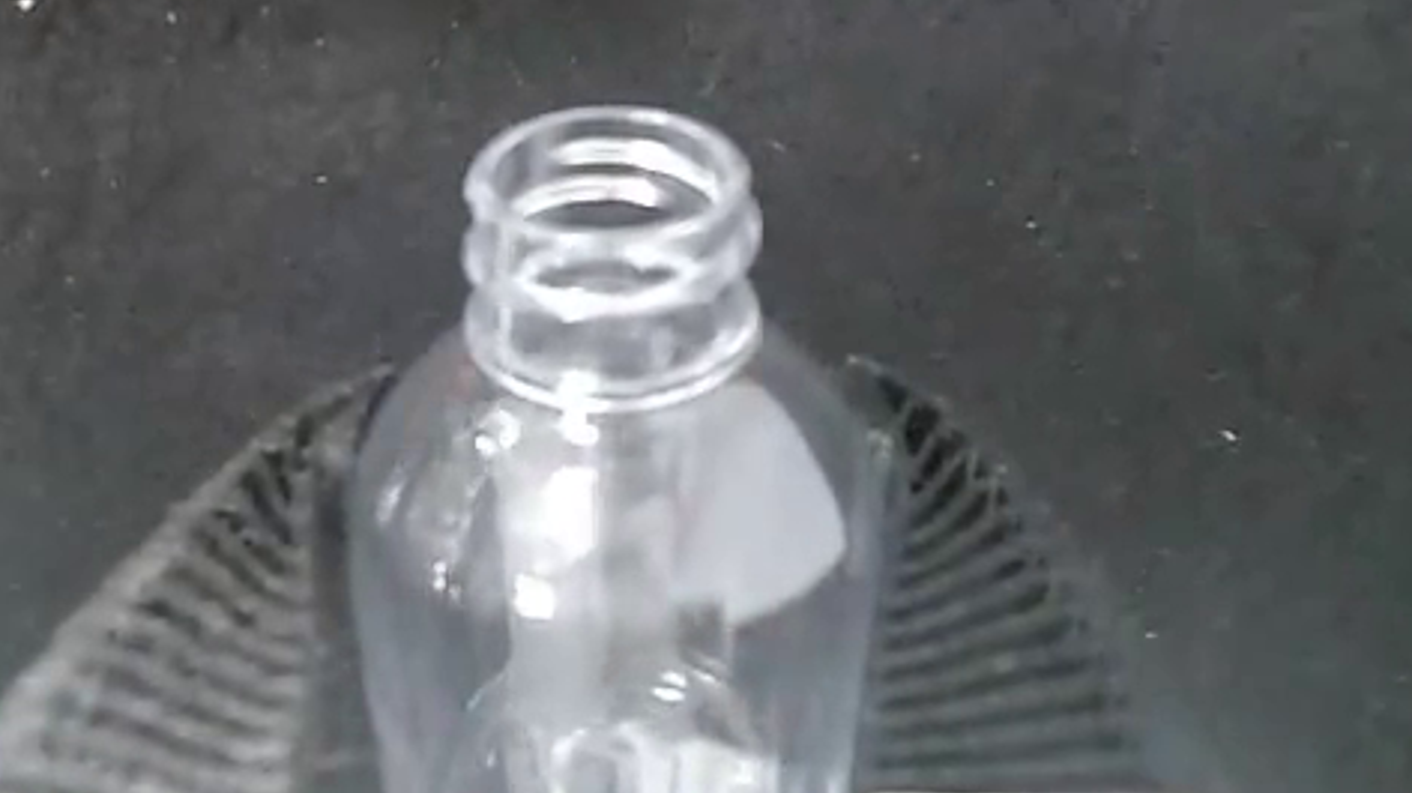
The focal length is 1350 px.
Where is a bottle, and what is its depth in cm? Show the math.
Pixel: (614, 513)
Edge pixels: (351, 541), (878, 541)
Size in the image = 878 - 351 = 527 px
Actual size ≈ 4.3 cm
Distance from the camera = focal length · actual size / size in the image = 1350 · 4.3 / 527 = 11.0 cm
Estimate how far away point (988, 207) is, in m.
0.19
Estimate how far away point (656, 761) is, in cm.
10.7
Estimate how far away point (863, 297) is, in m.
0.19
